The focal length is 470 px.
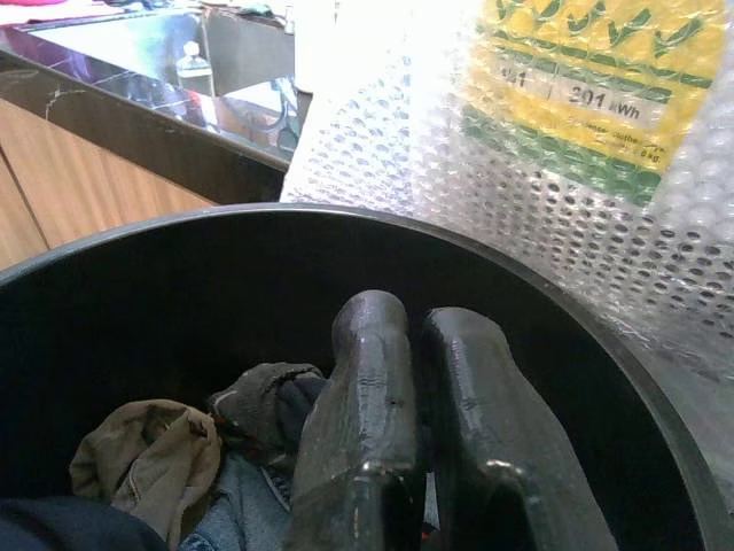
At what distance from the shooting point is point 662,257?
18.6 cm

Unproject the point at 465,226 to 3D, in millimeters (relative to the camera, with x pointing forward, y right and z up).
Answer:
(237, 48, 24)

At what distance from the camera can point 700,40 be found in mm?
141

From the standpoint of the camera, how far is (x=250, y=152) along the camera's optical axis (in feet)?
1.74

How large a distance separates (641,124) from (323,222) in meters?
0.15

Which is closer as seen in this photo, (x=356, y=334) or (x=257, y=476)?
(x=356, y=334)

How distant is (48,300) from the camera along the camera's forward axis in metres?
0.21

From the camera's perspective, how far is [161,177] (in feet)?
2.28

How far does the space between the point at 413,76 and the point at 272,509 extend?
25.1 centimetres

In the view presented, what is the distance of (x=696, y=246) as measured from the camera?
6.88 inches

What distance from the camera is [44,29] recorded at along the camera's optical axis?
91.2cm

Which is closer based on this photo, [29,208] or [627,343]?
[627,343]

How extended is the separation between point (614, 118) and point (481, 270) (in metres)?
0.09

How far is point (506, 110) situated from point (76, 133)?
845mm

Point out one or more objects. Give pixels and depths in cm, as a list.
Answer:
- khaki garment (149, 452): 26.8 cm

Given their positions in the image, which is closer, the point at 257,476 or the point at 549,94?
the point at 549,94

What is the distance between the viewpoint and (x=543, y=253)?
21.9cm

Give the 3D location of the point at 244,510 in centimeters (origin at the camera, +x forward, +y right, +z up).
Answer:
(27.3, -7.4, -13.8)
